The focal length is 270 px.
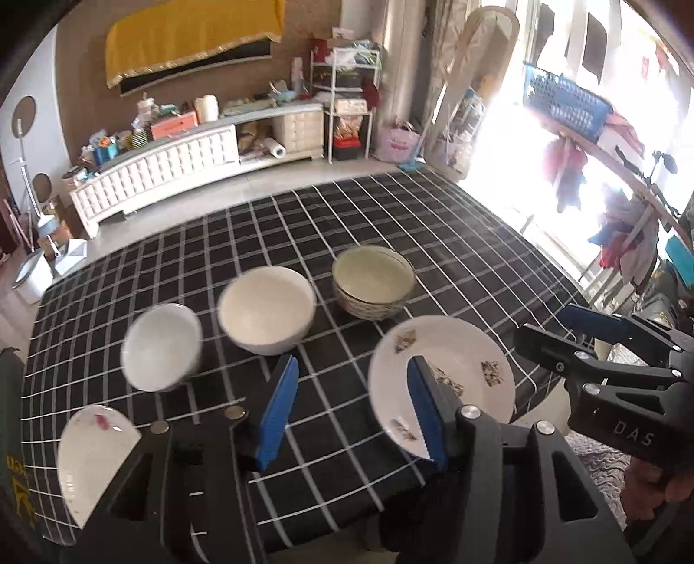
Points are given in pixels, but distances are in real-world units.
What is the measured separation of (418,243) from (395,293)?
17.9 cm

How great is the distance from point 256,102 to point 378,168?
0.914 m

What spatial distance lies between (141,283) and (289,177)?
4.369 feet

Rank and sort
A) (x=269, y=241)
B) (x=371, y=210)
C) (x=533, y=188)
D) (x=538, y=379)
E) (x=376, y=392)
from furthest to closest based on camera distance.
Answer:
(x=533, y=188)
(x=371, y=210)
(x=269, y=241)
(x=538, y=379)
(x=376, y=392)

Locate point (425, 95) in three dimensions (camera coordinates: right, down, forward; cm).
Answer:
(56.1, -145.3, 152.7)

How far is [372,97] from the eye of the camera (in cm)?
139.5

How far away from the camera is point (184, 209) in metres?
1.239

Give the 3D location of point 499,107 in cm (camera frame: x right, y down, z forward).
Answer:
(119.6, -146.4, 149.4)

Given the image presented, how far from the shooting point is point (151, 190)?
46.32 inches

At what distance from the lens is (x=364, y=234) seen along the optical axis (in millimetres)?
468

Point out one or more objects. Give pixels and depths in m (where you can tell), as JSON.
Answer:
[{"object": "pink-spotted plate", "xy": [93, 455]}, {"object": "small white bowl", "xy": [161, 348], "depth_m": 0.266}, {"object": "white cabinet", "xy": [174, 172], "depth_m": 1.199}, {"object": "patterned bowl", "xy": [372, 282], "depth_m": 0.342}, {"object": "larger white bowl", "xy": [266, 309], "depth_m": 0.323}]

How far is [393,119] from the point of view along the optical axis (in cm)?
160.6

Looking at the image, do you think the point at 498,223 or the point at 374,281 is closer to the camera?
the point at 374,281

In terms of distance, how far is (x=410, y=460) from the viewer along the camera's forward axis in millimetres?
231

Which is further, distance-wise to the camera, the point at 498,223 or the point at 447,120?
the point at 447,120

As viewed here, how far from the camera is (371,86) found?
1.333m

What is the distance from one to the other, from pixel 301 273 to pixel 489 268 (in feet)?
1.072

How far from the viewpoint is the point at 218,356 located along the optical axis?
0.295 m
